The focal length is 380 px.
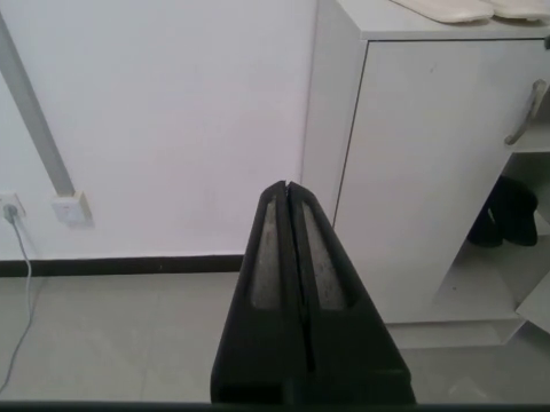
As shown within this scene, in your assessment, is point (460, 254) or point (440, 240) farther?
point (460, 254)

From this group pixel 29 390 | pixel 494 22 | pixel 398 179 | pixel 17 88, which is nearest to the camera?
pixel 494 22

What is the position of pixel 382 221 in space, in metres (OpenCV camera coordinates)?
(0.171, 0.025, 0.617)

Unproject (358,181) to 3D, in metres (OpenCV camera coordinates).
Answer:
(0.118, -0.035, 0.549)

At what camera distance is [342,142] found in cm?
51.0

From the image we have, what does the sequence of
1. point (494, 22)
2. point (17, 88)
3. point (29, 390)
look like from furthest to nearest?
point (29, 390)
point (17, 88)
point (494, 22)

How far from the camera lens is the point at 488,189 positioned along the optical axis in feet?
1.97

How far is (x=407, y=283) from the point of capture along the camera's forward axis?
0.76 m

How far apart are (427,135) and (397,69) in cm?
11.4

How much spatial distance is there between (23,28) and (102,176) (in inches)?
13.12

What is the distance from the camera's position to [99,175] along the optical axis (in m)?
0.86

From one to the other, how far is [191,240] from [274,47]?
1.836 feet

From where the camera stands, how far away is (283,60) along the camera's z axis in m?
0.72

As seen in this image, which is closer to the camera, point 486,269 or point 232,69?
point 232,69

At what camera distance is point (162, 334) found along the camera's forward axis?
0.96m

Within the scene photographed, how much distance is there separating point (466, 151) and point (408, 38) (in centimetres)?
20.4

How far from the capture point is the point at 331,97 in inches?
21.86

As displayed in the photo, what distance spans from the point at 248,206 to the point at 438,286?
467 mm

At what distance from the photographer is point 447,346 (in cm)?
98.7

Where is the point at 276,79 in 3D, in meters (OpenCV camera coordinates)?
(0.002, -0.247, 0.741)

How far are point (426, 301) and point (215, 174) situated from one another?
1.785 ft

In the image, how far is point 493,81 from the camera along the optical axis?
47.3cm
